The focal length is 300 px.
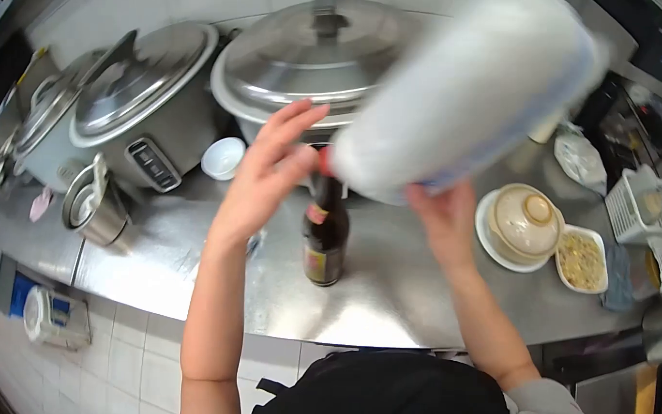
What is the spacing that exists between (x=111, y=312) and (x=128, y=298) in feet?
3.96

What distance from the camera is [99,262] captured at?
1.973 ft

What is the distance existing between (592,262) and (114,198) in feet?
3.52

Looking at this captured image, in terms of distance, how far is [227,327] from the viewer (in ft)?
0.89

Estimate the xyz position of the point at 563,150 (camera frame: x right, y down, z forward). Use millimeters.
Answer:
(584, -156, 576)

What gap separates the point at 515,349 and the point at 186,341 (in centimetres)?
39.3

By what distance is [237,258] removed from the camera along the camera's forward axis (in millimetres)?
254

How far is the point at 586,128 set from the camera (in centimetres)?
64.9

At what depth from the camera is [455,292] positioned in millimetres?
299

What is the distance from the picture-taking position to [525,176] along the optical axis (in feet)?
2.34

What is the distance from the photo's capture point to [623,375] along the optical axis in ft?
0.99

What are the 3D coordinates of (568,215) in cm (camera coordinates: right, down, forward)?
(62.2, 1.3, 60.4)

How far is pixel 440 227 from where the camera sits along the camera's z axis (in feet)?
0.89

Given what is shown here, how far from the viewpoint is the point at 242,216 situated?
23.2cm

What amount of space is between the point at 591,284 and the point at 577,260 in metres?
0.07

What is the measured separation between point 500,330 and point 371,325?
428 mm

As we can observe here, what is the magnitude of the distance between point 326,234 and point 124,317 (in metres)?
1.61

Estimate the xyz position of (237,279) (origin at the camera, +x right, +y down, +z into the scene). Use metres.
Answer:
(-0.089, 0.066, 0.263)
